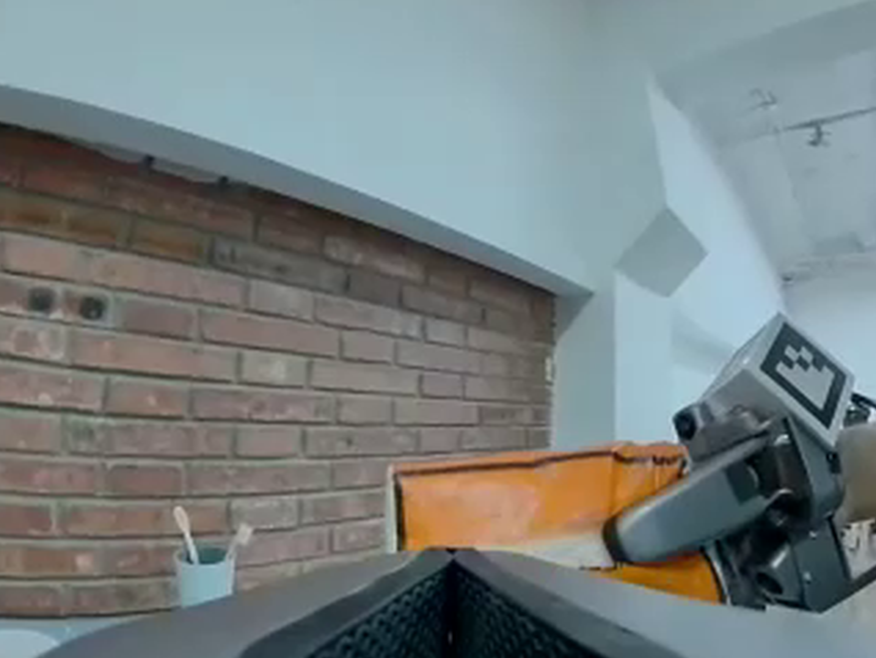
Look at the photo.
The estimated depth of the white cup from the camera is 0.453 m.
